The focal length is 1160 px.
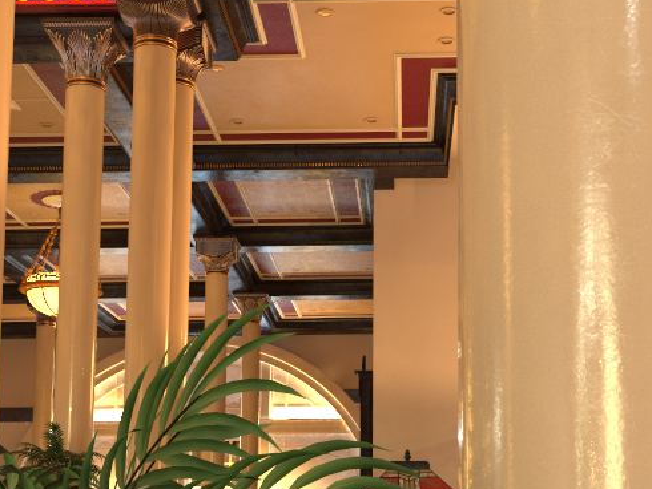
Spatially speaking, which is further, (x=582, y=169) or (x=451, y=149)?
(x=451, y=149)

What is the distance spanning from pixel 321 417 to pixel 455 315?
11419 millimetres

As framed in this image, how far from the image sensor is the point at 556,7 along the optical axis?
4.02ft

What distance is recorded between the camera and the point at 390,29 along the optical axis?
39.1 feet

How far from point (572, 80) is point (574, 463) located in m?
0.39

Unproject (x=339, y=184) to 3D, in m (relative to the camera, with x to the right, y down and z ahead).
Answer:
(0.21, -0.83, 16.76)

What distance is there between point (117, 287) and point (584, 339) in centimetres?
2211

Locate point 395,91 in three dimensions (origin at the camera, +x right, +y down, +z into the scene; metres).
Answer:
(0.79, -1.71, 13.42)

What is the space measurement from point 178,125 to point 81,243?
4.55ft

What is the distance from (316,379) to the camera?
26381 millimetres

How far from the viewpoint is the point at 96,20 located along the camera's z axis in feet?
36.3

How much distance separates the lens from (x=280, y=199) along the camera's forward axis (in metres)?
17.5

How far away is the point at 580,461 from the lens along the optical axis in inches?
43.2

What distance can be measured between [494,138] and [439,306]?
14374 millimetres

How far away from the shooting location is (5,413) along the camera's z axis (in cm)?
2697

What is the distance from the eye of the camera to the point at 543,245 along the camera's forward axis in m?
1.17

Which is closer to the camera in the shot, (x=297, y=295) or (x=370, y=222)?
(x=370, y=222)

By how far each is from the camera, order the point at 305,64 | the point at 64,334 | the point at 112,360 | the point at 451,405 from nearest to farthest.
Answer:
the point at 64,334 → the point at 305,64 → the point at 451,405 → the point at 112,360

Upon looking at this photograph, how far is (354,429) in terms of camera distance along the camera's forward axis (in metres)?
26.1

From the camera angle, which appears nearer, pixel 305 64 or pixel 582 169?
pixel 582 169

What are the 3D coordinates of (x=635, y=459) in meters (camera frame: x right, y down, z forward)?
(0.30, 0.21, 1.08)

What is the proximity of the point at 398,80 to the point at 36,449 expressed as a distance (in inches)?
230

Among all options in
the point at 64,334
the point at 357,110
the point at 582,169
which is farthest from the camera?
the point at 357,110
